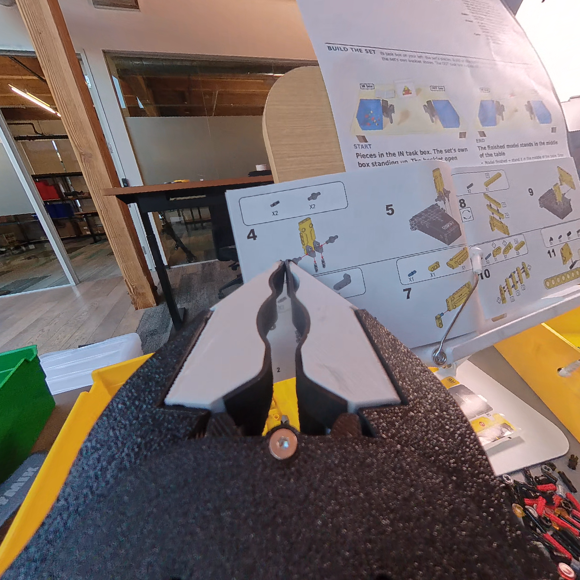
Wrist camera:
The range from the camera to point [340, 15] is 194mm.
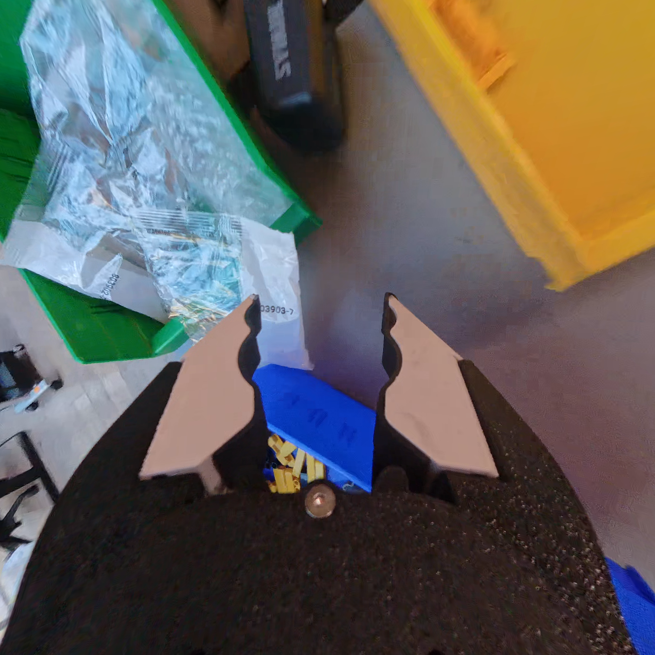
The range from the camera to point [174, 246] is 202mm.
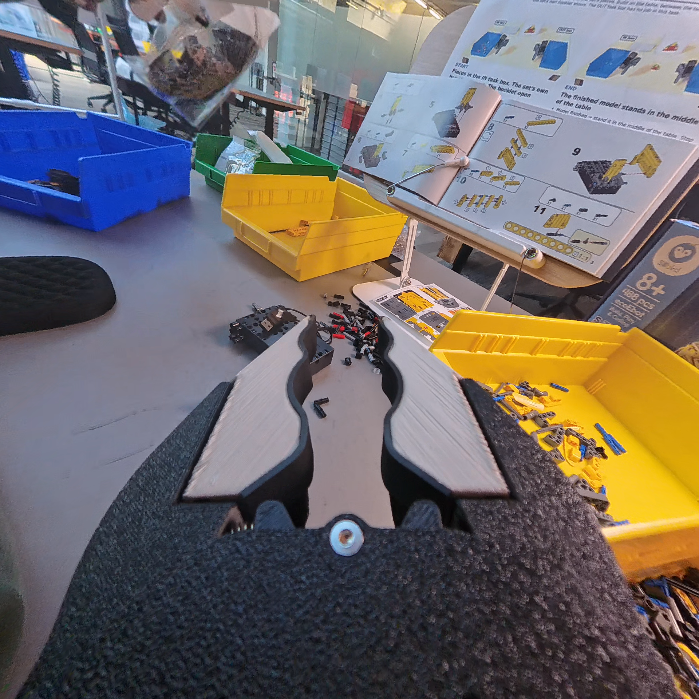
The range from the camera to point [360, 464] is 263mm.
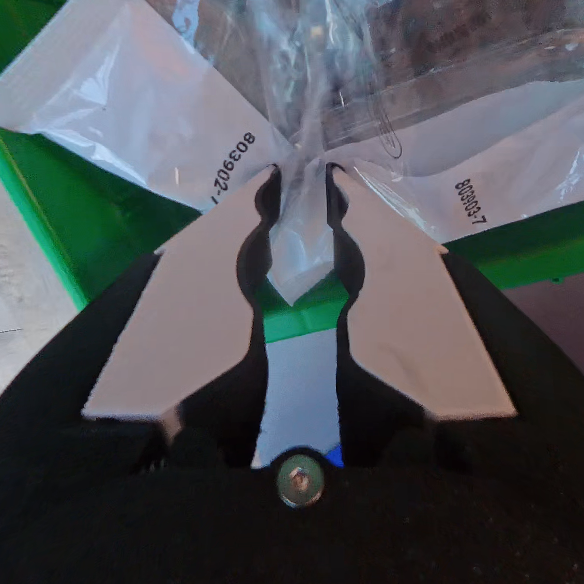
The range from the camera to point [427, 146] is 123mm.
